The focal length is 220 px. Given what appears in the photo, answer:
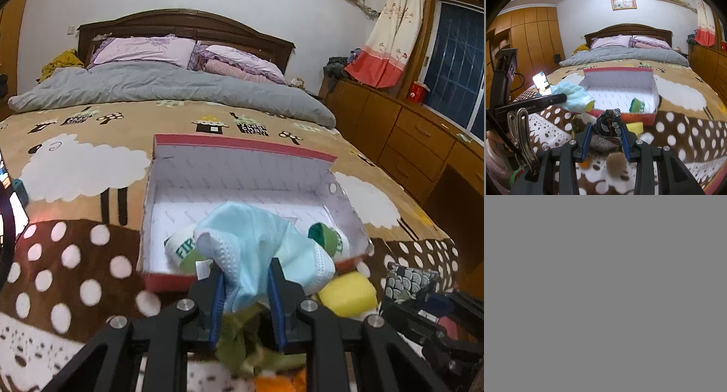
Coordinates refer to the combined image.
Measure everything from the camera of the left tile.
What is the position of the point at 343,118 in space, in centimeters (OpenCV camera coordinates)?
(93.8, -73.2, 181.1)

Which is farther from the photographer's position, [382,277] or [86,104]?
[86,104]

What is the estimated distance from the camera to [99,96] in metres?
0.71

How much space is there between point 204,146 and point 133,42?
1497 millimetres

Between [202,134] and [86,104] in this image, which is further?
[86,104]

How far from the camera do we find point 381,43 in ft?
4.62

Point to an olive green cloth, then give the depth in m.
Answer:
(238, 342), 0.154 m

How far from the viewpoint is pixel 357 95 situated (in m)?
1.62

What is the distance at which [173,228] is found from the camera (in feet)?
0.87

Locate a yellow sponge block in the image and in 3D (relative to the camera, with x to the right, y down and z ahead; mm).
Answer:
(347, 294), at (105, 97, 186)

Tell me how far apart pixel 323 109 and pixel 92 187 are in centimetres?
105.1

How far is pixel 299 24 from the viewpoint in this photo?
1.67 metres

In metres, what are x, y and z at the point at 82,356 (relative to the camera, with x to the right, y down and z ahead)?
(-0.053, 0.052, 0.043)

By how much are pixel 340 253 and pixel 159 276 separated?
0.22 meters

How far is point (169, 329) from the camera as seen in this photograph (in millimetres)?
63

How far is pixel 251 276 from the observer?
4.04 inches

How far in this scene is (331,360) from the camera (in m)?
0.05

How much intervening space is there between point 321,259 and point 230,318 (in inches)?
3.39
